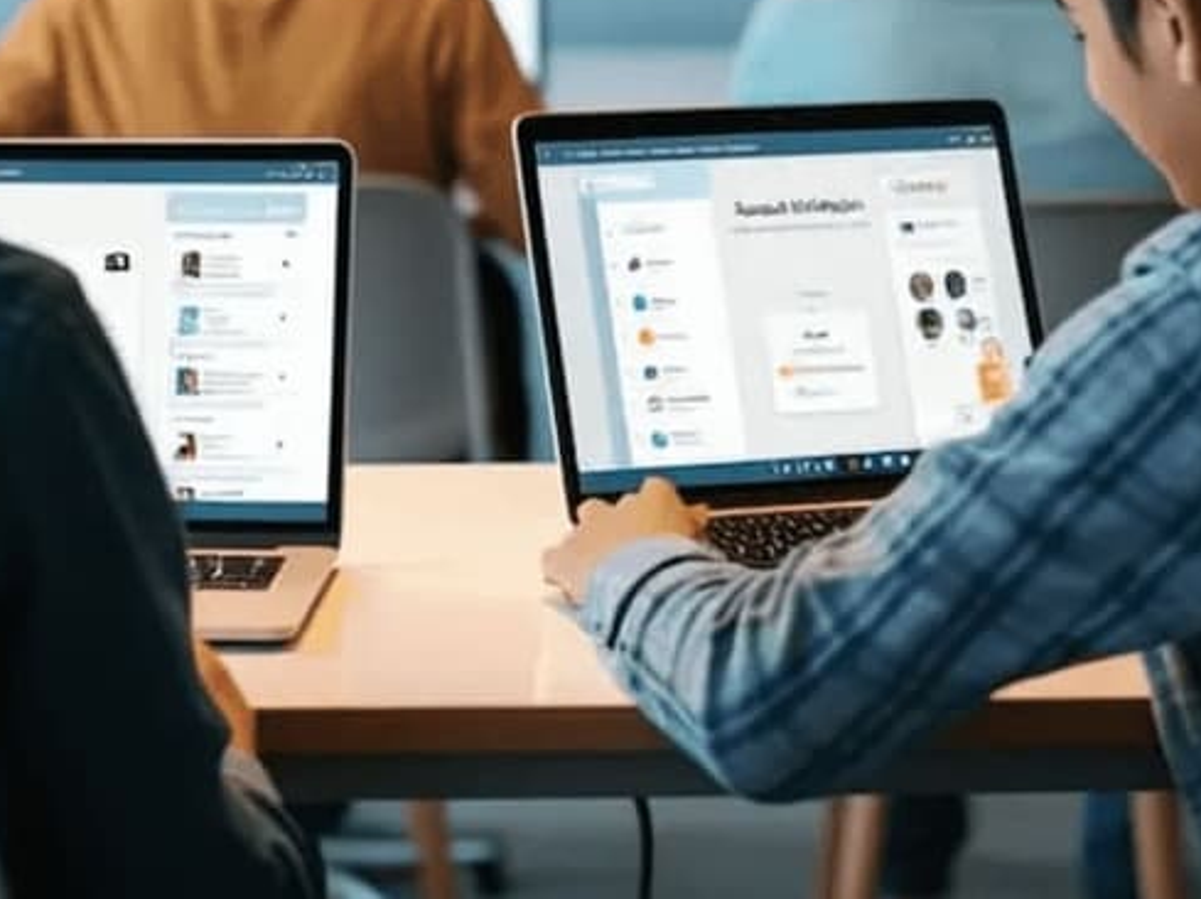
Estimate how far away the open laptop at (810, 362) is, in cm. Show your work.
Opposite edges: (538, 326), (1041, 326)
Physical size ~ 31.1 cm
Size in pixels = 1041 - 538 = 503 px
Focal length ~ 3640 px
Distance = focal length * physical size / size in pixels = 3640 * 31.1 / 503 = 225.1 cm
